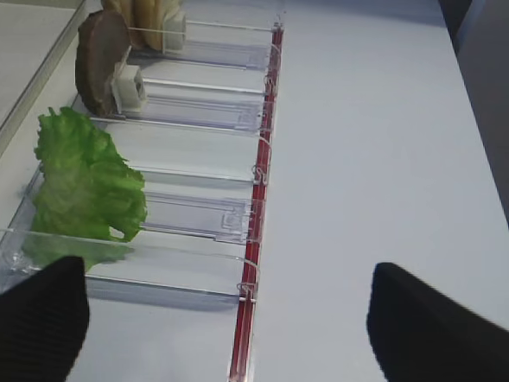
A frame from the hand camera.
In this picture, the lettuce is left of the gripper or right? left
To aim at the red strip, where should the TCP go, across and up or down? Give it in centimeters. 1 to the right / 11 down
Distance from the jaw tips to the red strip along the approach axis? Give it in centimeters. Number only. 14
